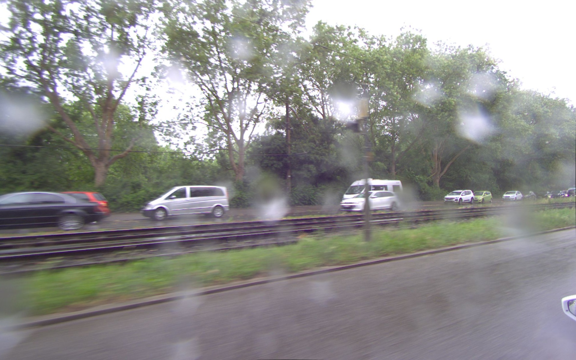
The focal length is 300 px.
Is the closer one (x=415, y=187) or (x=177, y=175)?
(x=177, y=175)

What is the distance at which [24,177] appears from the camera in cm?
1780

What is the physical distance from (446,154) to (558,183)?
51580mm

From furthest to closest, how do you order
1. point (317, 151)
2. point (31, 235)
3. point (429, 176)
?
point (429, 176), point (317, 151), point (31, 235)

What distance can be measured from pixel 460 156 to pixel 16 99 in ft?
177

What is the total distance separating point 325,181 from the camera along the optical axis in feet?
101

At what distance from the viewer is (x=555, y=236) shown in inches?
347

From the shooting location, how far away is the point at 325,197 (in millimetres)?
29698

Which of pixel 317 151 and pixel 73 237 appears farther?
pixel 317 151

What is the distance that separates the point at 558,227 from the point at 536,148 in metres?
55.1

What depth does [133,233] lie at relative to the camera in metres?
8.07

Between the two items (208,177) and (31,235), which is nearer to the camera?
(31,235)

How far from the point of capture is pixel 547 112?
161 ft

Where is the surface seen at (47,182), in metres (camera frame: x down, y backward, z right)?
(0.00, -19.10, -15.72)

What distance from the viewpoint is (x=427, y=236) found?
7345 mm

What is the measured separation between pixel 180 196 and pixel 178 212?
2.89 feet

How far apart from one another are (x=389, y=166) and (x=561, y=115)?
36.7 meters

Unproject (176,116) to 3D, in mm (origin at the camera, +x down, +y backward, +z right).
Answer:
(-5756, -26959, -10404)

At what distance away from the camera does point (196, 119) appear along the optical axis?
1087 inches

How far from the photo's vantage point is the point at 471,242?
24.8ft

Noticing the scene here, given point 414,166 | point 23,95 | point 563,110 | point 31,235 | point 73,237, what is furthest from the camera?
point 563,110

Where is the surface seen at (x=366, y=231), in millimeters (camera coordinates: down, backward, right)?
(1033, -6434, 1659)

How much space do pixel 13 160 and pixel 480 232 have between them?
26465 millimetres
